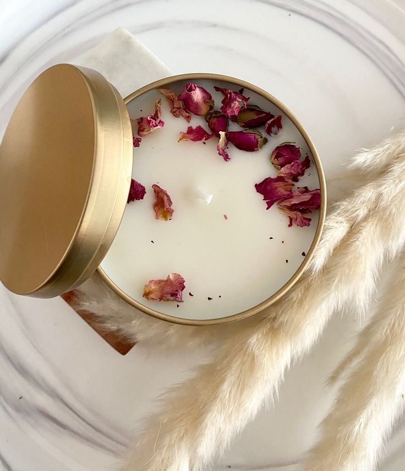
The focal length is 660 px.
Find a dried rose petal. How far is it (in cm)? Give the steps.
Location: (302, 200)
Opposite edges: (278, 205), (320, 196)
Apparent size = √((320 − 278)² + (205 − 196)²) = 43 px
Actual size ≈ 1.3 cm
Distance from the camera = focal length × actual size ÷ apparent size = 660 × 1.3 ÷ 43 = 20.0 cm
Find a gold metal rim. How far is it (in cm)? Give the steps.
Location: (317, 232)
Opposite edges: (218, 322), (251, 84)
Apparent size = √((251 − 218)² + (322 − 84)²) = 240 px
Actual size ≈ 7.3 cm
Distance from the camera = focal length × actual size ÷ apparent size = 660 × 7.3 ÷ 240 = 20.1 cm
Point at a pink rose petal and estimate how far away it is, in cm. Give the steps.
Location: (165, 288)
Opposite edges: (143, 293), (185, 285)
Apparent size = √((185 − 143)² + (293 − 285)²) = 43 px
Actual size ≈ 1.3 cm
Distance from the camera = focal length × actual size ÷ apparent size = 660 × 1.3 ÷ 43 = 20.0 cm
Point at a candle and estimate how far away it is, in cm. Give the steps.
Location: (208, 217)
Opposite edges: (201, 81), (211, 318)
Apparent size = √((211 − 201)² + (318 − 81)²) = 237 px
Actual size ≈ 7.4 cm
Distance from the camera = focal length × actual size ÷ apparent size = 660 × 7.4 ÷ 237 = 20.6 cm
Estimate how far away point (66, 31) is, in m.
0.239
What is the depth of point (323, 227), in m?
0.203
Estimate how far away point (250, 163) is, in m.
0.208
